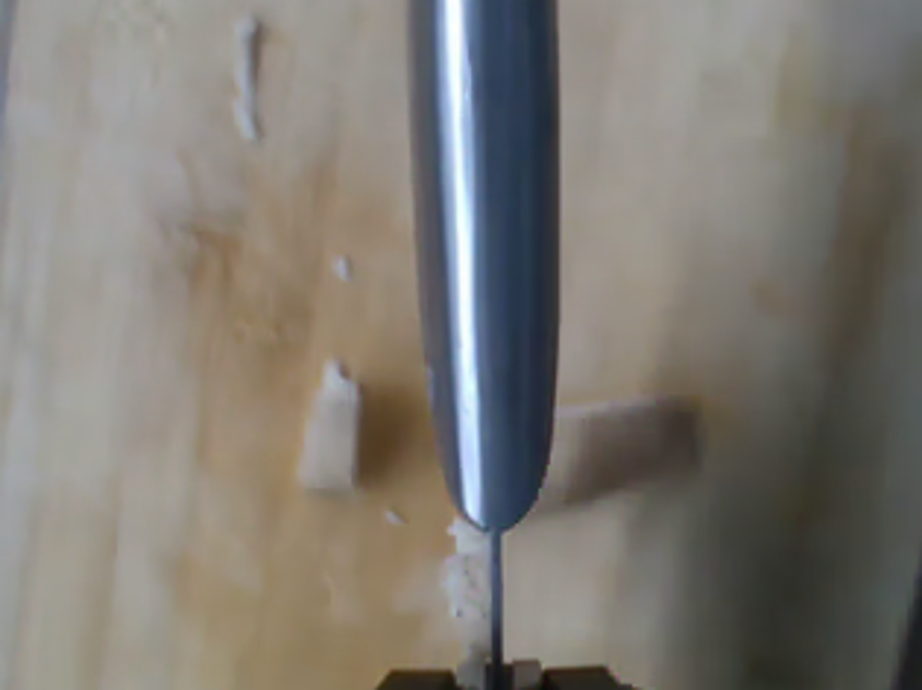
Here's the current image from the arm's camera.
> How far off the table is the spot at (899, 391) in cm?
1.9
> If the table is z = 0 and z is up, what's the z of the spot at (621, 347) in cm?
1.8
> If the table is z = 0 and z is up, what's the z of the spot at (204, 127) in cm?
1.7
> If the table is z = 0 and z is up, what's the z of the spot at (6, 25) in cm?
0.0
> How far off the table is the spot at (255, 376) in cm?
1.7
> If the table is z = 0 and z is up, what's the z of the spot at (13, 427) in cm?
1.6
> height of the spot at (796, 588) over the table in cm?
1.7
